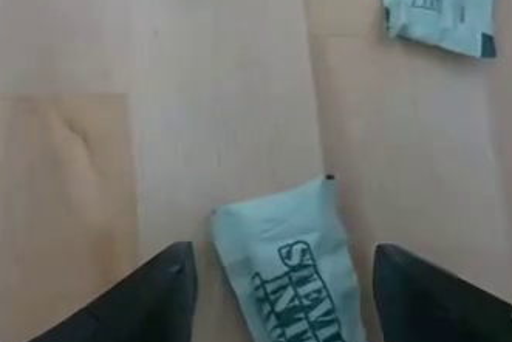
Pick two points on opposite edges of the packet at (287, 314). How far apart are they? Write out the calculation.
Actual size: about 2.4 cm
Opposite edges: (248, 327), (359, 293)
Size in the image = sqrt((359 - 248)^2 + (327 - 293)^2) = 116 px
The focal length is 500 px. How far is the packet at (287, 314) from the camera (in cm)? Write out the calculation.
Distance from the camera = focal length * actual size / size in the image = 500 * 2.4 / 116 = 10.3 cm
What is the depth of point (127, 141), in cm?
11.0
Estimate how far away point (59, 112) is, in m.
0.108
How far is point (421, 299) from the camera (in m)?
0.083
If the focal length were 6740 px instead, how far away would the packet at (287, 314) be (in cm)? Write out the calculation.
Distance from the camera = focal length * actual size / size in the image = 6740 * 2.4 / 116 = 139.4 cm
